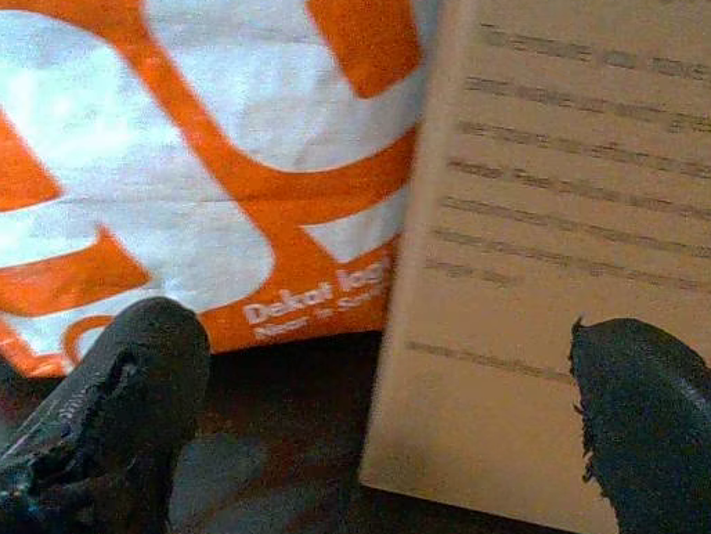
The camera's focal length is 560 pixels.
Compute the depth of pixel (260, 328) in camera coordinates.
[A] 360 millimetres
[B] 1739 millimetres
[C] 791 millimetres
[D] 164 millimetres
[A] 360 millimetres
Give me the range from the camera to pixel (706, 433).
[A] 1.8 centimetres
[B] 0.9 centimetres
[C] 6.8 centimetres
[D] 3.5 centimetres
[C] 6.8 centimetres
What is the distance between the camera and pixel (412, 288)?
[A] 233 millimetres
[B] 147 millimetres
[A] 233 millimetres
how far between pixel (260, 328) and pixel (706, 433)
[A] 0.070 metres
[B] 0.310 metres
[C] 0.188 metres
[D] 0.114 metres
[B] 0.310 metres
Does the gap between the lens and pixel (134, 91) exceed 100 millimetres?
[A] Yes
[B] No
[A] Yes
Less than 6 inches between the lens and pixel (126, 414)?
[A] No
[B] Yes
[B] Yes
